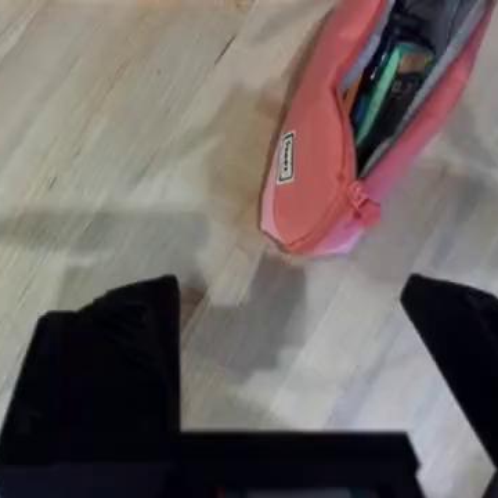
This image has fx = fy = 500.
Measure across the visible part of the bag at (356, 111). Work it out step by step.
Physical size ≈ 9.3 cm
Edge pixels: (299, 88), (428, 141)
Size in pixels = √((428 − 299)² + (141 − 88)²) = 139 px
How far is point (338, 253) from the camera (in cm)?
41.3
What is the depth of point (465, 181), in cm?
43.0
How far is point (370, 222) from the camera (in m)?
0.335
